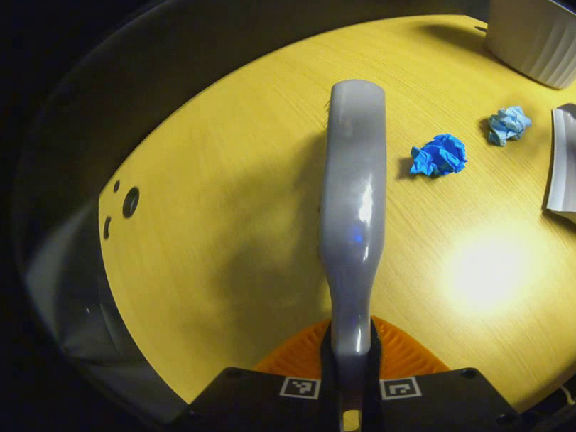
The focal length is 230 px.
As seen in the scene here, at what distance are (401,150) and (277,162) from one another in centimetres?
11.2

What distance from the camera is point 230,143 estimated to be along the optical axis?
0.23 metres

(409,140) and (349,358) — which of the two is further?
(409,140)

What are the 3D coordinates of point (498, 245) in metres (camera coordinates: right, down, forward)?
(0.163, 0.028, 0.120)

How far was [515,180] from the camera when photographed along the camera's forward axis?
4.86 inches

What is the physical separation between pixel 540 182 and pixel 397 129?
0.16 meters

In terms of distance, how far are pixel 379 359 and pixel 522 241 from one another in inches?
6.55

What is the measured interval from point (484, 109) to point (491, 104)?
18mm

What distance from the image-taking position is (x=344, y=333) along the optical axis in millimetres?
89

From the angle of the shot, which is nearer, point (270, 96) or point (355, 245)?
point (355, 245)

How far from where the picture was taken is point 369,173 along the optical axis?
3.99 inches

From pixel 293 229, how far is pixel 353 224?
9.1 centimetres

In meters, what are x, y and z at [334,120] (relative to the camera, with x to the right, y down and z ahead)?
(0.023, -0.060, 0.113)

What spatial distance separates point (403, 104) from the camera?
0.590ft

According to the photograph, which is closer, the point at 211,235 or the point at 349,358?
the point at 349,358

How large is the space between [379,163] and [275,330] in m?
0.16

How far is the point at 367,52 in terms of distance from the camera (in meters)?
0.22

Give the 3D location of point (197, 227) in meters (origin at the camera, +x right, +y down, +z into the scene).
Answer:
(-0.094, 0.012, 0.220)

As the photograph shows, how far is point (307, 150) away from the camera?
0.653 feet

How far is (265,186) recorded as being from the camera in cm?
20.3

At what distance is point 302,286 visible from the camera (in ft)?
0.55
